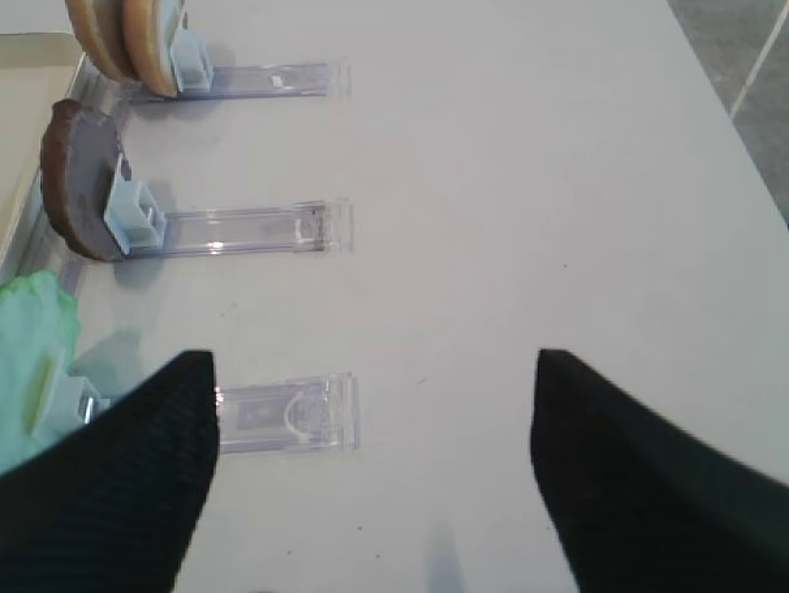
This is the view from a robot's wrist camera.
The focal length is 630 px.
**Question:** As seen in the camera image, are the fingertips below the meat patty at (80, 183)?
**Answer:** yes

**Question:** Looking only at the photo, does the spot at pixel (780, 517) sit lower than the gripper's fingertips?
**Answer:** yes

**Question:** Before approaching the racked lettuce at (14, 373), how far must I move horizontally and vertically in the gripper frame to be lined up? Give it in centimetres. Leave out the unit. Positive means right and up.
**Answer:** [-15.2, -7.6]

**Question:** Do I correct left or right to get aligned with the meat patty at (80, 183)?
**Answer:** left

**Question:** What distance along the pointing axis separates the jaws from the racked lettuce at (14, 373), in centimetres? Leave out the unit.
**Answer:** 13.1

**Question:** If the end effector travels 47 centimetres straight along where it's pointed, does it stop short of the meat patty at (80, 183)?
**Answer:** no

